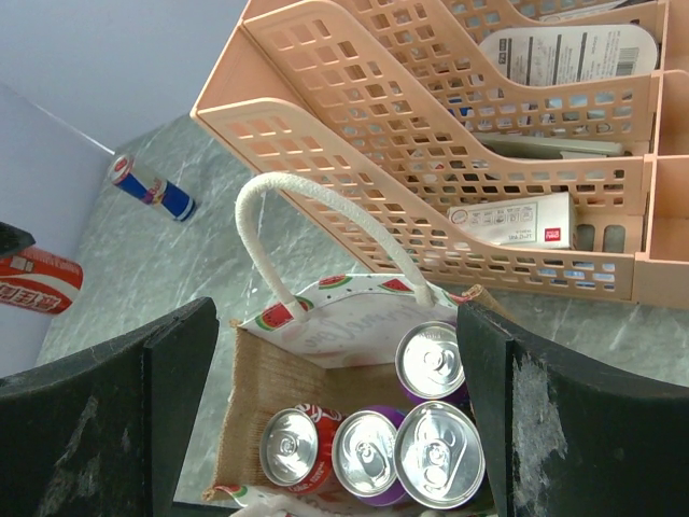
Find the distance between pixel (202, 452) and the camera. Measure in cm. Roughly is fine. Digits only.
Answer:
50
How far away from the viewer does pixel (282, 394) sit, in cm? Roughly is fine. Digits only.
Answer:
36
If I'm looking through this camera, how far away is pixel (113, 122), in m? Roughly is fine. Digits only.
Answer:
0.93
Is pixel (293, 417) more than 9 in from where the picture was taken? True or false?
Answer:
true
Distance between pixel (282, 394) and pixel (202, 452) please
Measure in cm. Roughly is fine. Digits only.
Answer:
21
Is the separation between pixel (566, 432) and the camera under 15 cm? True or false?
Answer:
true
